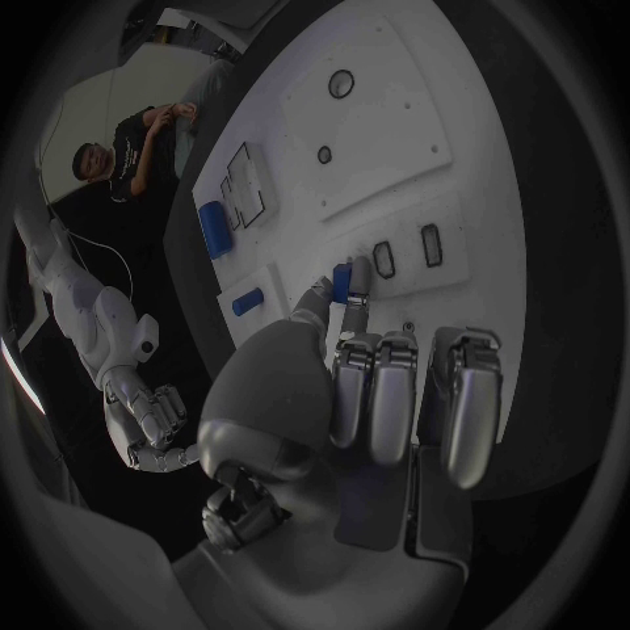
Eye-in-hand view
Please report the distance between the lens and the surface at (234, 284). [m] 0.254 metres.
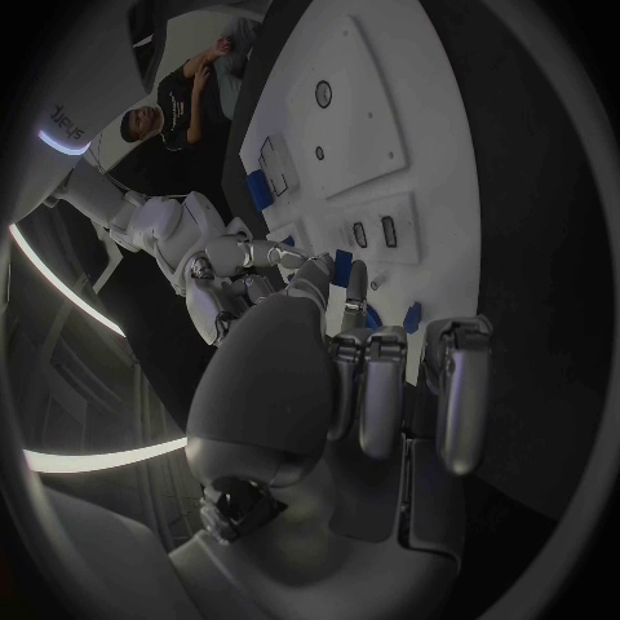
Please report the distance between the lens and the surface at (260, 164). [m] 0.247 metres.
